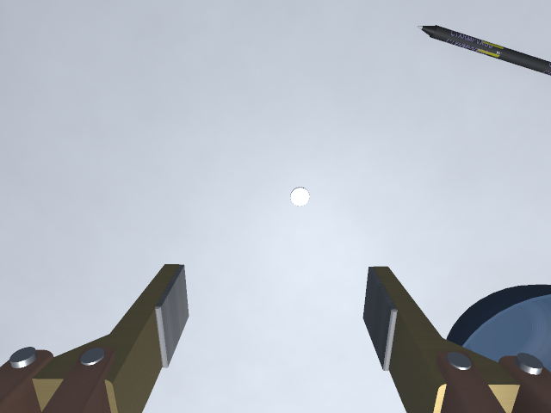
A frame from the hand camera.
Operator: the coin at (300,196) further than 70 cm from cam
Format: JSON
Robot: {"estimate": false}
Operator: depth of the pen at (487,48)
Measure in centimeters. Format: JSON
Robot: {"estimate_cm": 26.4}
Operator: Can you estimate how far the pen at (487,48) is from the point at (195,229) (centimeters)? Format: JSON
Robot: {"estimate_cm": 29.4}
Operator: The bowl at (509,327) — depth (centimeters)? Format: JSON
Robot: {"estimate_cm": 35.1}
Operator: What's the camera's distance to the point at (182,220) (centimeters)? Format: JSON
Robot: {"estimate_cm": 31.3}
Operator: Say how far the coin at (300,196) is from the bowl at (509,327). Measure in centimeters. Format: JSON
Robot: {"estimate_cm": 27.1}
